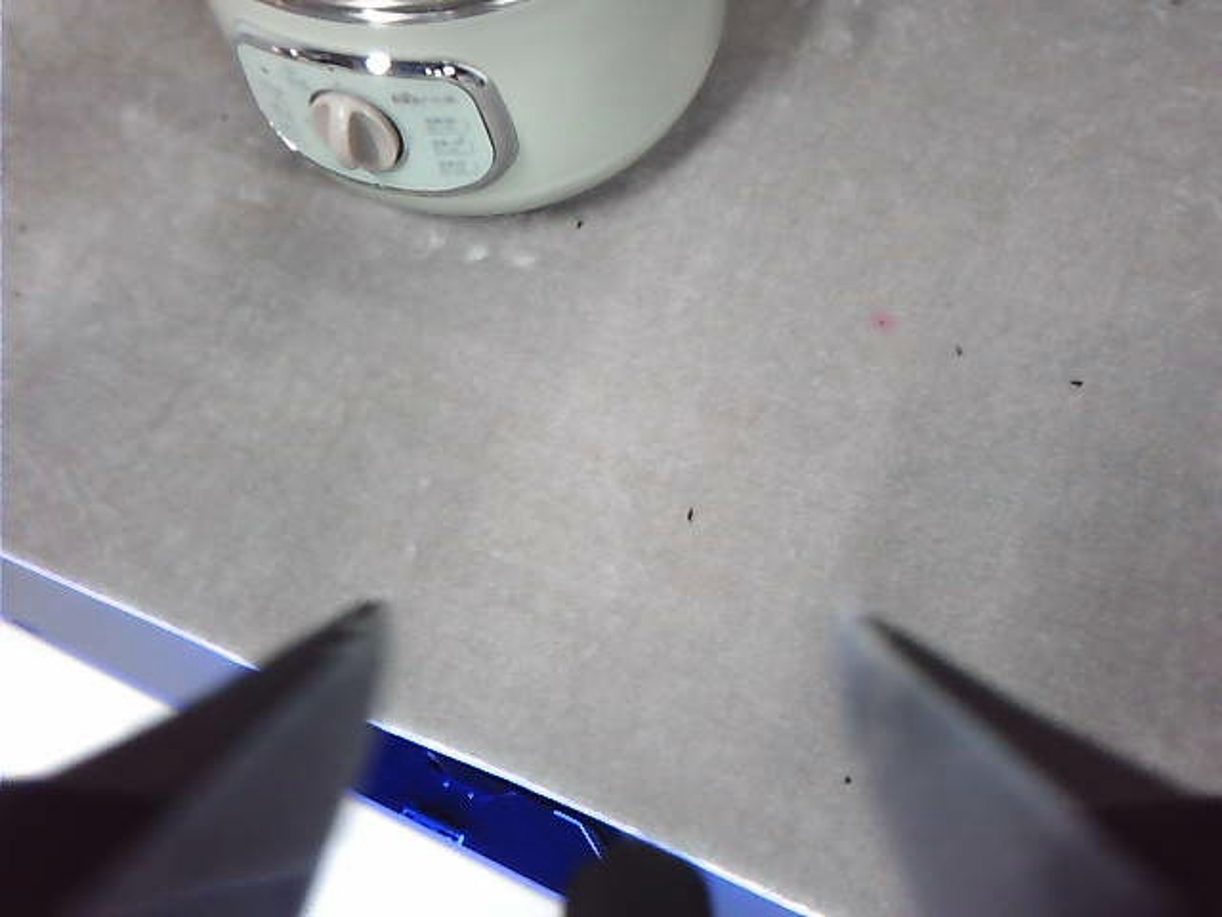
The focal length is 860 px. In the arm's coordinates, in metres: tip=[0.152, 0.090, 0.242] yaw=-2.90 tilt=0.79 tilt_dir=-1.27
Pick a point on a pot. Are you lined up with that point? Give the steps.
Pot: pixel (556, 115)
Where the gripper would land, going straight down: (650, 753)
Error right in the image ≈ -0.040 m
Error up in the image ≈ 0.252 m
Image right, in the arm's axes = (cos(yaw), sin(yaw)) = (cos(-2.90), sin(-2.90)) = (-0.971, -0.239)
Image up, in the arm's axes = (-sin(yaw), cos(yaw)) = (0.239, -0.971)
Move = error right × image right + error up × image up = -0.040 × (-0.971, -0.239) + 0.252 × (0.239, -0.971) = (0.099, -0.235) m
Target = tip + move = (0.152, 0.090) + (0.099, -0.235) = (0.251, -0.145) m
Distance to move = √(0.099² + (-0.235)²) = 0.255 m
Lined up (within 0.02 m)? 0.255 ≥ 0.02, so no
